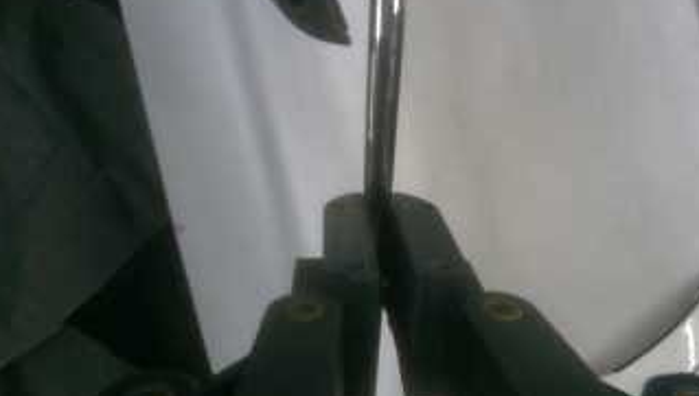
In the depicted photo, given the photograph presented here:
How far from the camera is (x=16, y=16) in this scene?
0.779 ft

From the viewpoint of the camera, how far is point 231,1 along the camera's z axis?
187mm

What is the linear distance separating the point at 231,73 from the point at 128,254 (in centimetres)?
10.0

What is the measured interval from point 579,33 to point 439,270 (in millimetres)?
164

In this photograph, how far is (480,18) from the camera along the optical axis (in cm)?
19.1

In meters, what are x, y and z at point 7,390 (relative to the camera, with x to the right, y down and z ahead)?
(-0.157, 0.089, 0.212)

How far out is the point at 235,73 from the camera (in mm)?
185

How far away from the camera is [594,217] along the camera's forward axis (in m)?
0.19

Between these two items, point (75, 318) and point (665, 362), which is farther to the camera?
point (75, 318)

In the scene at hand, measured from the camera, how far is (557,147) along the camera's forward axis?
0.19 metres

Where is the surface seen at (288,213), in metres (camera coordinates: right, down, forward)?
(-0.024, 0.006, 0.183)

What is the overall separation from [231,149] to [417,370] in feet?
0.43

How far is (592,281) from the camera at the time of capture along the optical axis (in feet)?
0.61

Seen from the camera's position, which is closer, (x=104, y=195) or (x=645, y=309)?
(x=645, y=309)

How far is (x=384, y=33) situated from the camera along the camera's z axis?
82mm

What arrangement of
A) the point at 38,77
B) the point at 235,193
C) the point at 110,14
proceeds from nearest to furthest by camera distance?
1. the point at 235,193
2. the point at 38,77
3. the point at 110,14

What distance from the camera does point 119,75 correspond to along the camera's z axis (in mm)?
238

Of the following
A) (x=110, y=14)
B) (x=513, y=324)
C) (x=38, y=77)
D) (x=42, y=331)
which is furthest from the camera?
(x=110, y=14)

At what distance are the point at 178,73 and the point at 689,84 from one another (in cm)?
20.3

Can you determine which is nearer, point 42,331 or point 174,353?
point 42,331

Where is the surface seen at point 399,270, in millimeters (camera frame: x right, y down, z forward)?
(8, 12, 80)

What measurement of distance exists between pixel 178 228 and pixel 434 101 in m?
0.11

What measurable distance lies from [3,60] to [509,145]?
23.9cm
